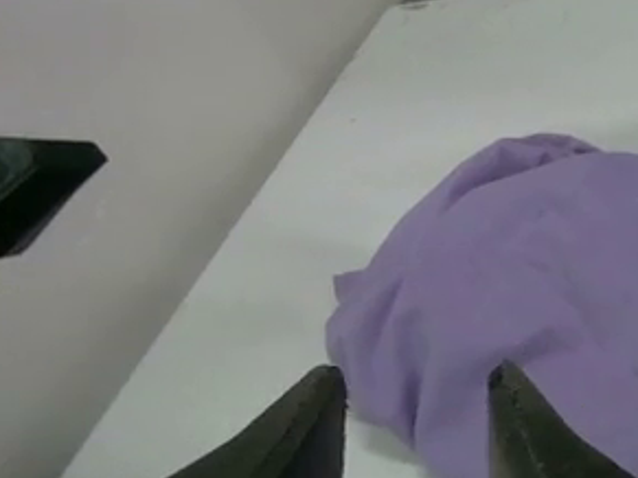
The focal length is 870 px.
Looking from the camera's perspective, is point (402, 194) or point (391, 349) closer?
point (391, 349)

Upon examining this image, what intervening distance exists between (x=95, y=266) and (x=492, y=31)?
47.3 cm

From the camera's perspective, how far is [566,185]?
0.554 m

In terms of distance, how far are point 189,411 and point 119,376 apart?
189 mm

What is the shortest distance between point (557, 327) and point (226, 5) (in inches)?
23.42

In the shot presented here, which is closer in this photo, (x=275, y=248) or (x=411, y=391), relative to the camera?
(x=411, y=391)

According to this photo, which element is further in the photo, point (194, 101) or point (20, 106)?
point (194, 101)

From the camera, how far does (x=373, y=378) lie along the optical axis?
0.587 m

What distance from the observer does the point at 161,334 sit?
2.973 feet

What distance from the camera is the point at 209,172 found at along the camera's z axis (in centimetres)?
98.6

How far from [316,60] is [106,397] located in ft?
1.481

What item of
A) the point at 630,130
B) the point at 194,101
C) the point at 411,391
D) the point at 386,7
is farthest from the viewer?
the point at 386,7

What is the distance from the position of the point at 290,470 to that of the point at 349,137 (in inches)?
32.84

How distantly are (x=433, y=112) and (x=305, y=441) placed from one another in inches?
30.20

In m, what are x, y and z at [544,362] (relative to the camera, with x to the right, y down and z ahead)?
(0.141, 0.078, 0.528)

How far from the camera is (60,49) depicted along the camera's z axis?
0.878m

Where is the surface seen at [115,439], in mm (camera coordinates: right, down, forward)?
(-187, 188, 834)

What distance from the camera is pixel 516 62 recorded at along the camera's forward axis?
0.824 meters

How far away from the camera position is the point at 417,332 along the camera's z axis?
0.570m

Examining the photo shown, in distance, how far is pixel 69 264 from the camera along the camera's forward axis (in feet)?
2.979

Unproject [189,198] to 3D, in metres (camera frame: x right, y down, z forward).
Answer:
(-0.137, -0.043, 0.976)

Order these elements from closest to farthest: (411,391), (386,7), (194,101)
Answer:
(411,391), (194,101), (386,7)

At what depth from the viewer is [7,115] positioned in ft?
2.812
